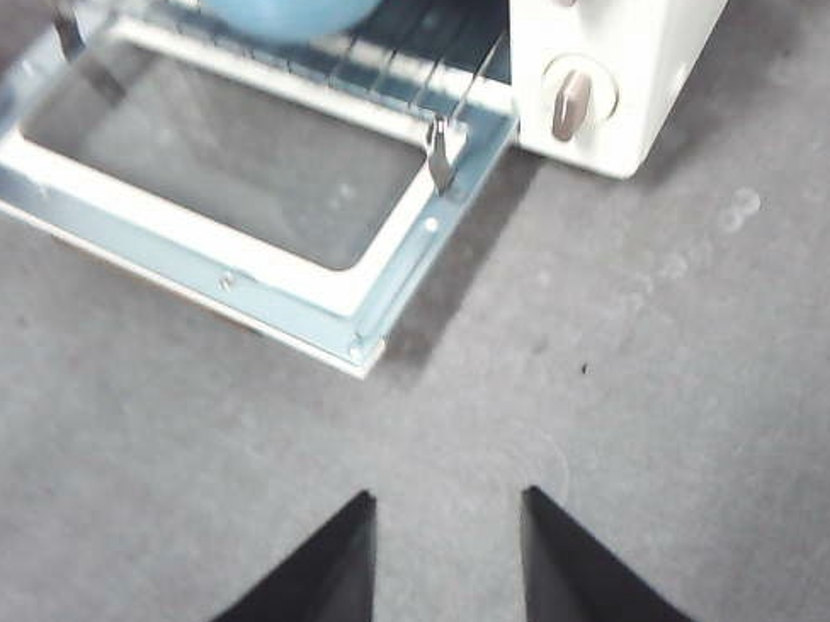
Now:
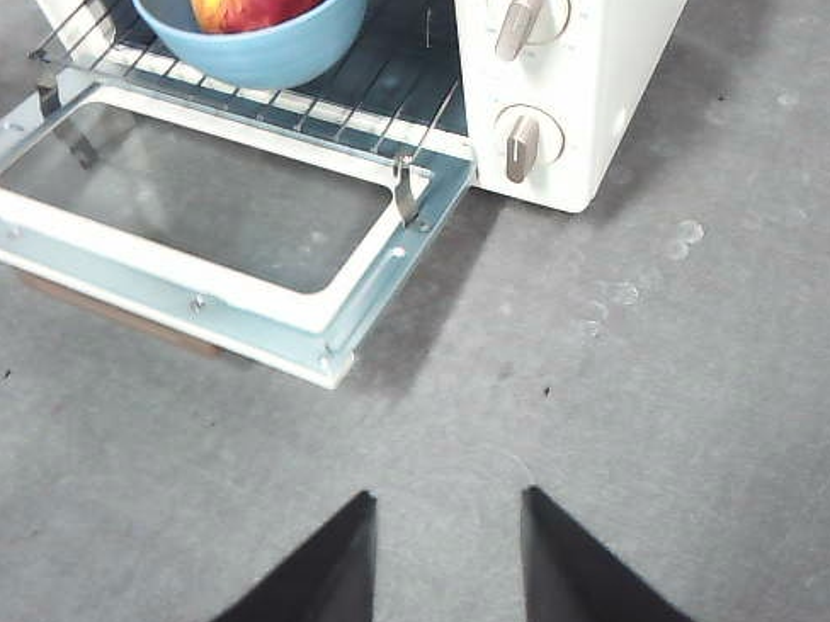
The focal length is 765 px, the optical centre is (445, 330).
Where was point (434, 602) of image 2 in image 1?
[458, 585]
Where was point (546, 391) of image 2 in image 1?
[584, 369]
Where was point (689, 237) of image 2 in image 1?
[745, 207]
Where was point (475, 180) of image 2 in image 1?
[516, 137]
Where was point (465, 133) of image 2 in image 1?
[508, 83]
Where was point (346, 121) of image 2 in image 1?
[385, 67]
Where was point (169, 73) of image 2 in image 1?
[194, 8]
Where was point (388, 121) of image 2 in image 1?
[431, 67]
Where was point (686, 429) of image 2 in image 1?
[731, 416]
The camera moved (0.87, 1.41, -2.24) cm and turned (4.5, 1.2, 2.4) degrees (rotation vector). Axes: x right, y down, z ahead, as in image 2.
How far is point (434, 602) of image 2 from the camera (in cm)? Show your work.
Same point in image 1: (458, 585)
Lens distortion: small
Corrected for the turn = (458, 585) rotated by (-4.5, -1.2, -2.4) degrees = (454, 653)
Disparity in y = 653 - 602 = 51 px
Pixels from centre = 653 - 330 = 323 px
Depth = (focal length * move down - pixels from centre * move ahead) / disparity = (765 * 1.41 - 323 * (-2.24)) / 51 = (1078.65 - (-723.52)) / 51 = 1802.17 / 51 = 35.3 cm
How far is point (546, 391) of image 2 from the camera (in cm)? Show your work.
Same point in image 1: (584, 369)
Lens distortion: small
Corrected for the turn = (584, 369) rotated by (-4.5, -1.2, -2.4) degrees = (571, 424)
Disparity in y = 424 - 391 = 33 px
Pixels from centre = 424 - 330 = 94 px
Depth = (focal length * move down - pixels from centre * move ahead) / disparity = (765 * 1.41 - 94 * (-2.24)) / 33 = (1078.65 - (-210.56)) / 33 = 1289.21 / 33 = 39.1 cm
